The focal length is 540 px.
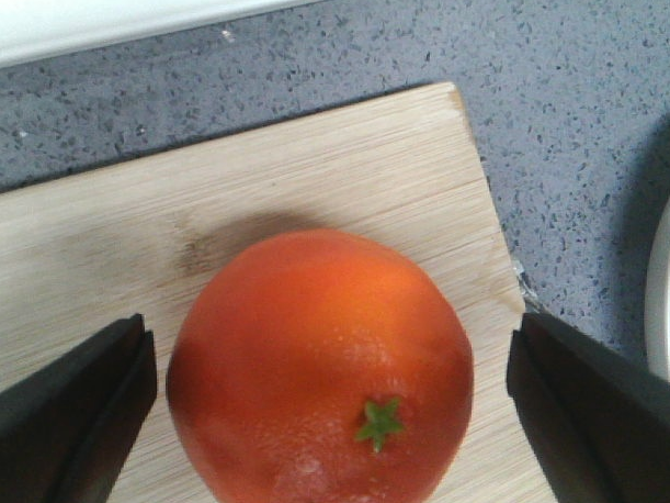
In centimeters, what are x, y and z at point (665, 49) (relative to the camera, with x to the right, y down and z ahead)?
(13.8, -8.4, 22.4)

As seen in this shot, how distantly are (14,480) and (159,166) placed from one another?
9.5 centimetres

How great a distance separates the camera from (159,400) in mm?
148

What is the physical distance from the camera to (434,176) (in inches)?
6.77

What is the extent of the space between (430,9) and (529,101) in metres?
0.051

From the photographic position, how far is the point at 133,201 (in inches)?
5.70

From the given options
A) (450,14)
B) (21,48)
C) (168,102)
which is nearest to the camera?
(21,48)

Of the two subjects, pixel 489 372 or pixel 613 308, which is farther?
pixel 613 308

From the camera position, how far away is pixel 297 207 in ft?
0.520

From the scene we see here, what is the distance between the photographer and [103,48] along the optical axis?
156 mm

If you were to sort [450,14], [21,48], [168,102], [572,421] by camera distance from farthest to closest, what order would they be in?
[450,14], [168,102], [21,48], [572,421]

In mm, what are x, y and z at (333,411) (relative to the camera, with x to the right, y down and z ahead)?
(0, 27, 94)

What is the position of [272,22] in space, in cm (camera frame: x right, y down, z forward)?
(-2.0, -7.4, 17.2)

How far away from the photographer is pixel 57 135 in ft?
0.500

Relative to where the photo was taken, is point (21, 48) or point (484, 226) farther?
point (484, 226)

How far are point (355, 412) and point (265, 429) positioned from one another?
1.6 cm

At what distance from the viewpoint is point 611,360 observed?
0.083m

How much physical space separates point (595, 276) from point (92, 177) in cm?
18.1

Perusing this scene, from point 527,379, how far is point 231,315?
5.7 cm

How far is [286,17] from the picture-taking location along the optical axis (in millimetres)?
173

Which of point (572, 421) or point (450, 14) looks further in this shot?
point (450, 14)

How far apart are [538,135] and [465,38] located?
46 mm

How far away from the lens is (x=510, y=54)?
20.1cm
